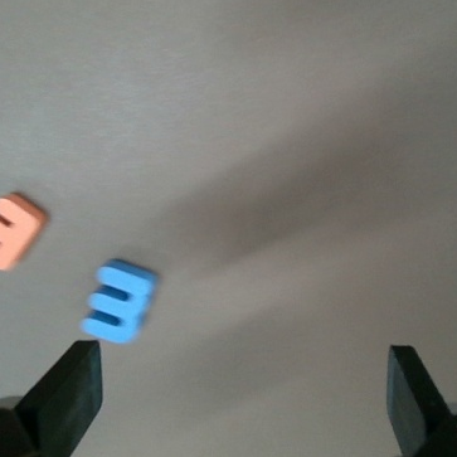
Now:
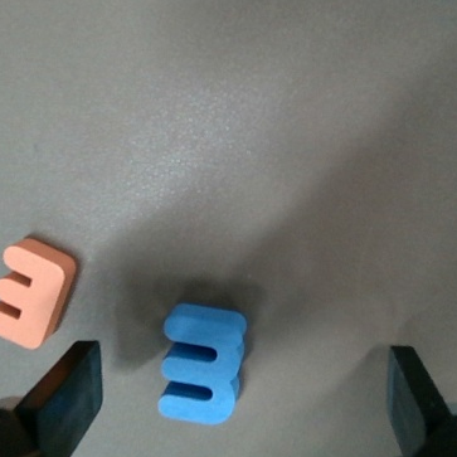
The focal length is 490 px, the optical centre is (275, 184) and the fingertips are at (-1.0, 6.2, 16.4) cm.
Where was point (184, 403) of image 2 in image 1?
[100, 325]
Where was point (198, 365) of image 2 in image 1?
[116, 302]
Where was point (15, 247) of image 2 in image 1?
[4, 199]
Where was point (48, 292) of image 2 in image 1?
[22, 233]
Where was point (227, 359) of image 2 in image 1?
[137, 301]
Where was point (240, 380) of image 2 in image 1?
[143, 317]
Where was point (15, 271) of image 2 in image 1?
[1, 215]
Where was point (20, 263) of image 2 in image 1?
[6, 211]
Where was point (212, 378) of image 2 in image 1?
[124, 312]
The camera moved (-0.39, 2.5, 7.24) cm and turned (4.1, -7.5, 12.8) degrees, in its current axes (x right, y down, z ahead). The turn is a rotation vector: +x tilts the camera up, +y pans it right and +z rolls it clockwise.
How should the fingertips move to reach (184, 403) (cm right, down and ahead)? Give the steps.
Same point in image 1: (100, 325)
Lens distortion: small, but there's too little parallax to triangulate reliably
Estimated depth ≈ 15.2 cm
Right of the camera = (x - centre x) · depth / focal length = (184 - 275) · 15.2 / 490 = -2.8 cm
Down from the camera = (y - centre y) · depth / focal length = (403 - 184) · 15.2 / 490 = 6.8 cm
Offset = (right, down, depth) - fingertips = (-2.8, 6.8, 15.2) - (-1.0, 6.2, 16.4) = (-1.8, 0.6, -1.2) cm
Would closing now pinch that exact spot? yes
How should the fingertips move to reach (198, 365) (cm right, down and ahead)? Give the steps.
Same point in image 1: (116, 302)
Lens distortion: small
With the camera's turn undone = (116, 302) rotated by (-4.1, 7.5, -12.8) degrees = (215, 361)
Shift in x = 215 - 198 = 17 px
Pixels from centre = 215 - 275 = -60 px
Depth = (focal length · move right - pixels from centre · move ahead) / shift = (490 · (-0.39) - (-60) · 7.24) / 17 = (-191.1 - (-434.4)) / 17 = 243.3 / 17 = 14.3 cm
Right of the camera = (x - centre x) · depth / focal length = (198 - 275) · 14.3 / 490 = -2.2 cm
Down from the camera = (y - centre y) · depth / focal length = (365 - 184) · 14.3 / 490 = 5.3 cm
Offset = (right, down, depth) - fingertips = (-2.2, 5.3, 14.3) - (-1.0, 6.2, 16.4) = (-1.2, -0.9, -2.1) cm
Would closing now pinch that exact spot? maybe
